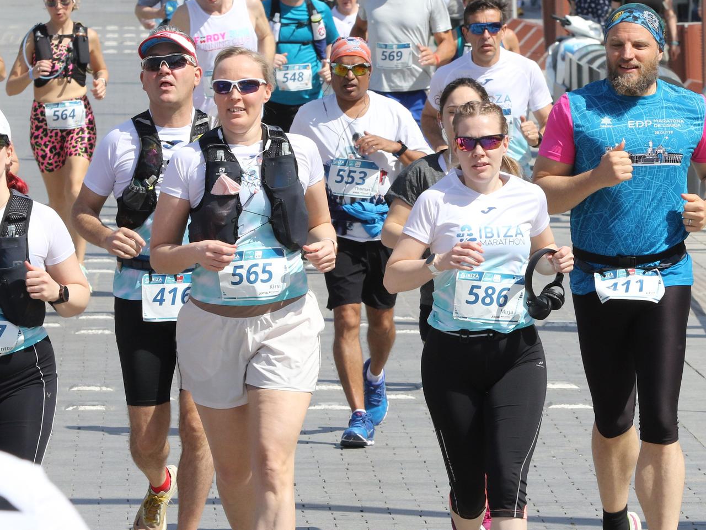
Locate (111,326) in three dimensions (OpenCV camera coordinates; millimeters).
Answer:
(-1469, 374, 21139)

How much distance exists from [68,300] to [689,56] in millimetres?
25195

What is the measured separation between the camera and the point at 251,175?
1067 centimetres

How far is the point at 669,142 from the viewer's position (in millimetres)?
11321

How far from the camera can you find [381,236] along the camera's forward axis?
1237cm

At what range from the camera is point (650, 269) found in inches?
441

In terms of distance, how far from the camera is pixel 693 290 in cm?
2245

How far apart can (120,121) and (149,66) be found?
2701 centimetres

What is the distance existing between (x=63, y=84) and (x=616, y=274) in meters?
10.1

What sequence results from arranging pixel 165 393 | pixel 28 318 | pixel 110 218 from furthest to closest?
1. pixel 110 218
2. pixel 165 393
3. pixel 28 318

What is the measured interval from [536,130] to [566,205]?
620cm

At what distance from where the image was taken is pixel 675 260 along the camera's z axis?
11.3 metres

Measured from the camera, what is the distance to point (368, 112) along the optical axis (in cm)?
1555

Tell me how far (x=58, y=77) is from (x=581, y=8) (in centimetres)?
1851

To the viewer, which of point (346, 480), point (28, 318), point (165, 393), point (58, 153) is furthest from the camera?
point (58, 153)

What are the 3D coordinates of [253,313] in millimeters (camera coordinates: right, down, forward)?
(-303, 149, 10593)

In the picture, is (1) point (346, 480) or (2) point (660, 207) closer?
(2) point (660, 207)

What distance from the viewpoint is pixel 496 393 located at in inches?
420

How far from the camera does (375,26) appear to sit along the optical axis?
23.0 metres

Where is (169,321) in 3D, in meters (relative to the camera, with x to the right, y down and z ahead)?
(-0.62, 0.19, 11.78)

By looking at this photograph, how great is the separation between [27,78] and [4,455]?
16371mm

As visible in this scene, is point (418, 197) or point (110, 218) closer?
point (418, 197)

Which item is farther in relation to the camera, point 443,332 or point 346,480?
point 346,480
